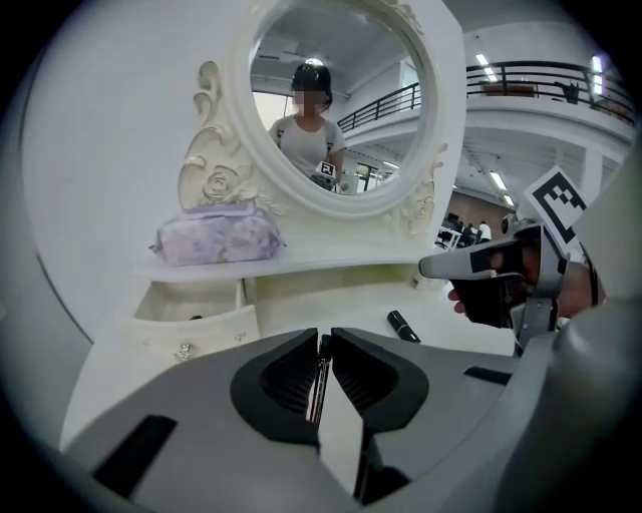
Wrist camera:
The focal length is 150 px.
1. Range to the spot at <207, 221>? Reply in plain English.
The spot at <207, 221> has a depth from the camera of 6 inches.
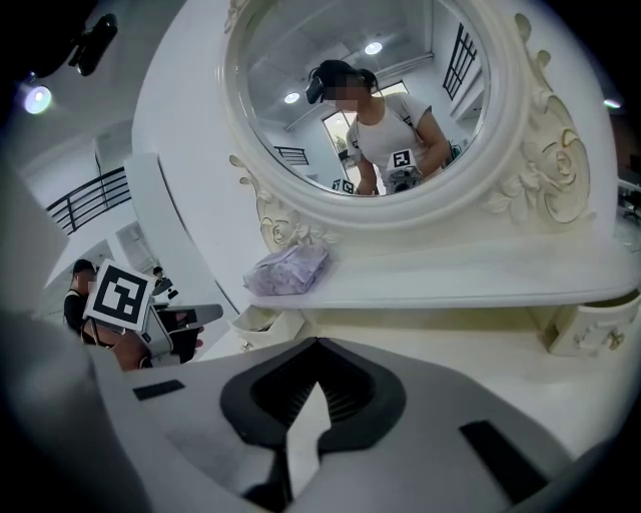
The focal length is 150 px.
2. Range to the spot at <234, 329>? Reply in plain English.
The spot at <234, 329> has a depth from the camera of 11 inches.
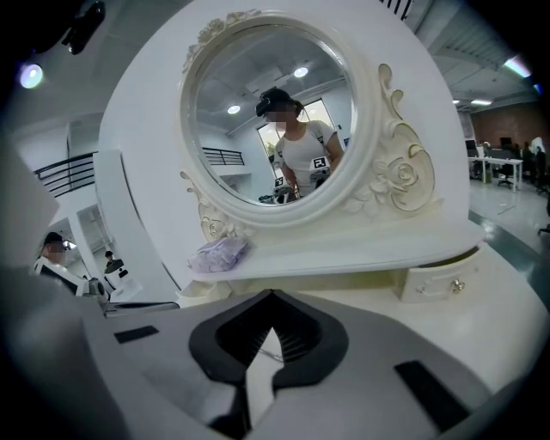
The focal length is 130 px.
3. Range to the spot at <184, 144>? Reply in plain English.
The spot at <184, 144> has a depth from the camera of 12 inches.
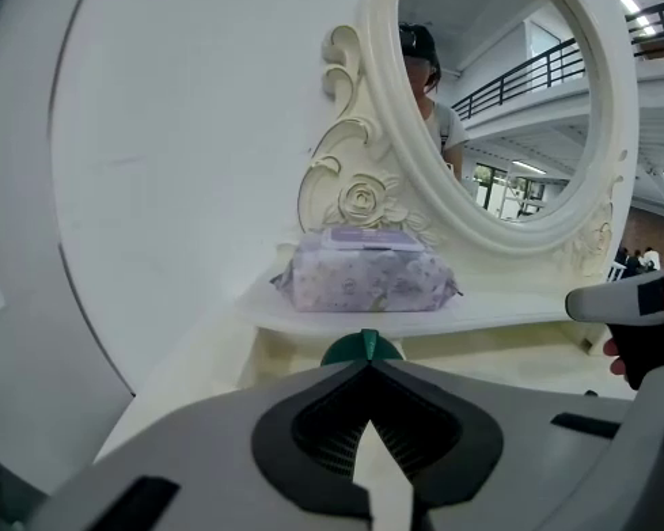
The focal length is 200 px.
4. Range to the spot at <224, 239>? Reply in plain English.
The spot at <224, 239> has a depth from the camera of 12 inches.
